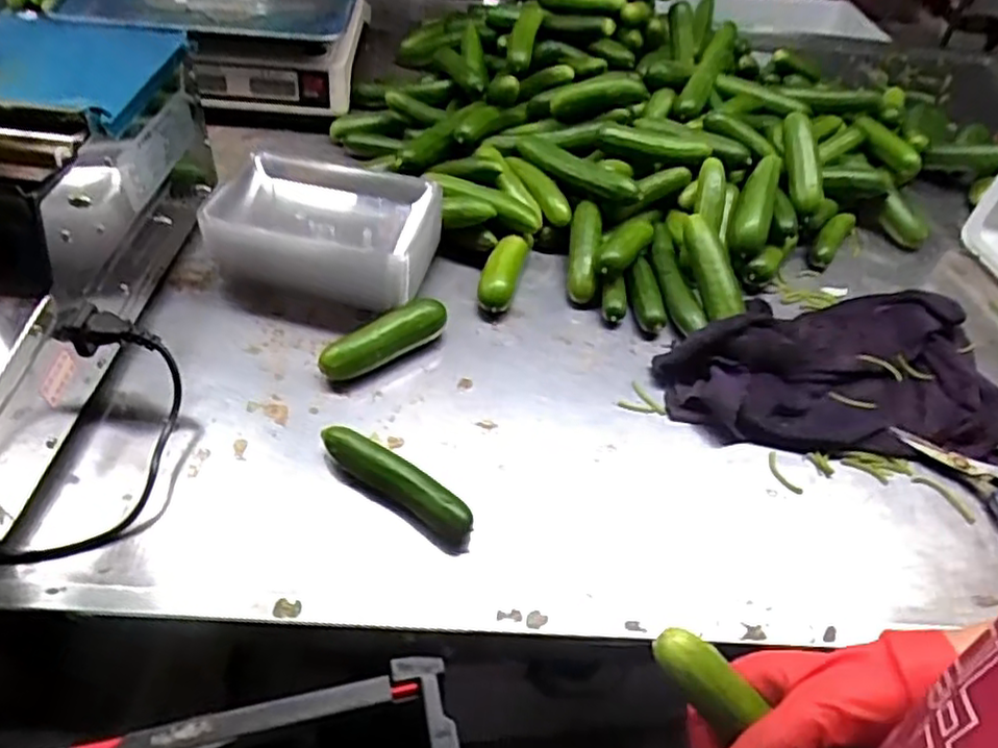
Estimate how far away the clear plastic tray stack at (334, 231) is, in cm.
65.0
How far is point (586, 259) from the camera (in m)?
0.665
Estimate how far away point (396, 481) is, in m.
0.505
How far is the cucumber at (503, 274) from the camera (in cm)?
66.2
